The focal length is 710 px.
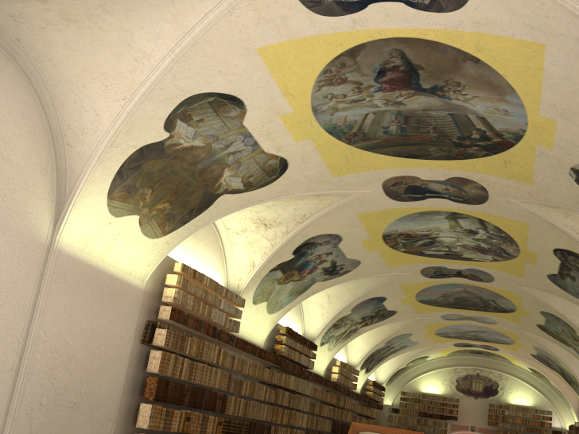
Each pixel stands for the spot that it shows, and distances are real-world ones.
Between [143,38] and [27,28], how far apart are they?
5.43ft

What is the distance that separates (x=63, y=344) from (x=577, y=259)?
39.6 feet

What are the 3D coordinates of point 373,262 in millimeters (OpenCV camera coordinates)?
(2639, 1439, 22077)

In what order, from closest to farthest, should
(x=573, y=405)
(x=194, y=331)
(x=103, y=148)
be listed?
(x=103, y=148) < (x=194, y=331) < (x=573, y=405)

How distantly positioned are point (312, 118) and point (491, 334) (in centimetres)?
2327

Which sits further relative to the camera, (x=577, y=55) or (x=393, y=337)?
(x=393, y=337)

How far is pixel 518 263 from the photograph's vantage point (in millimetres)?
20179

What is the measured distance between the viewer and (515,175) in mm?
14231

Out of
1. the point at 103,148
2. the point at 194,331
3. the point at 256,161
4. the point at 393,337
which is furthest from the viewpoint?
the point at 393,337

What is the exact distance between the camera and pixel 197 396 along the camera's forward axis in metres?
16.3

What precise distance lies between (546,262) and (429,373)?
24.3m

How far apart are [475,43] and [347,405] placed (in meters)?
23.4

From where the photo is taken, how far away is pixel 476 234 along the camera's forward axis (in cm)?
1892

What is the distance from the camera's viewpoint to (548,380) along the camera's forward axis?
38.2 metres

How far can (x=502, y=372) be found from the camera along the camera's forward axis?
40450mm

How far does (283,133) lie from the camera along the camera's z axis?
13507mm

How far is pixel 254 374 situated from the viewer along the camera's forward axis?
64.9 ft

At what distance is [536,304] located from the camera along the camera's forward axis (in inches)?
943

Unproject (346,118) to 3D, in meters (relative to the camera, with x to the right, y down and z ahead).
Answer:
(1.06, -1.83, 13.21)

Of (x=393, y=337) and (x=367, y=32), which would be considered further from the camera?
(x=393, y=337)

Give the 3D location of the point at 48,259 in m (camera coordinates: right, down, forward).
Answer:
(-4.04, 0.72, 11.90)

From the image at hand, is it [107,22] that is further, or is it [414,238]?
[414,238]

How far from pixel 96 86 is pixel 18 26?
1.43 metres
